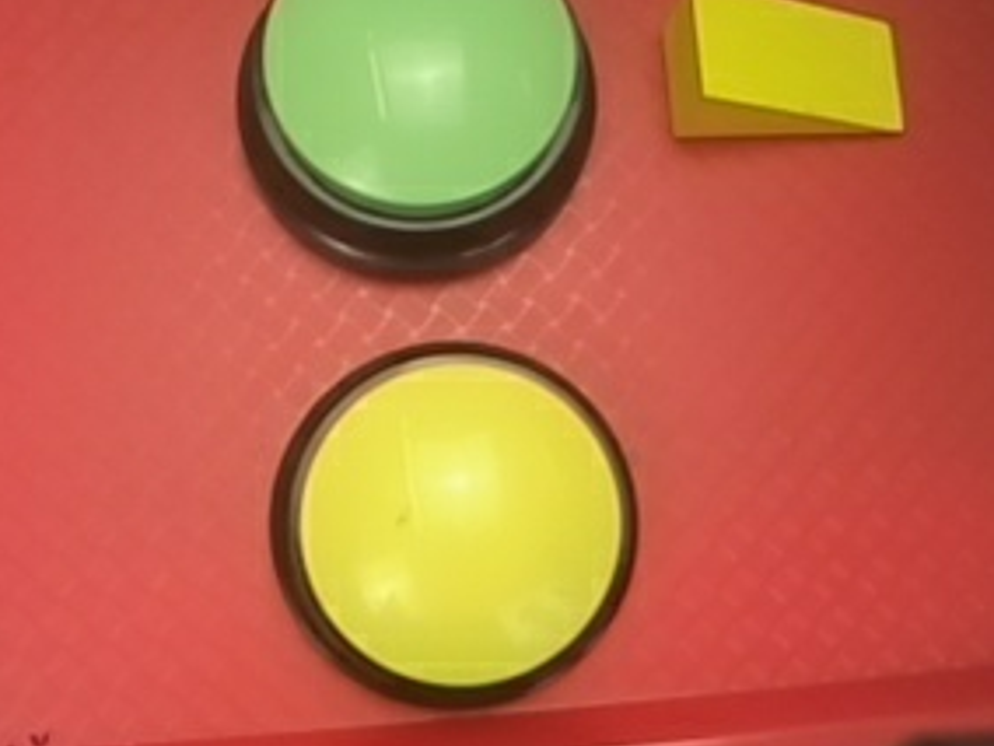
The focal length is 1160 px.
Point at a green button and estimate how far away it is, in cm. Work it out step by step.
Position in the image: (421, 47)
Edge pixels: (264, 66), (579, 66)
Size in the image = 579 − 264 = 315 px
True size ≈ 7.1 cm
Depth = focal length × true size / size in the image = 1160 × 7.1 / 315 = 26.1 cm
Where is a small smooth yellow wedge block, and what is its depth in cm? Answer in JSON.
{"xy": [764, 64], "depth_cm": 28.1}
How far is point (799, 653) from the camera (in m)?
0.287
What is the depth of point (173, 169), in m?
0.288
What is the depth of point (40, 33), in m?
0.288
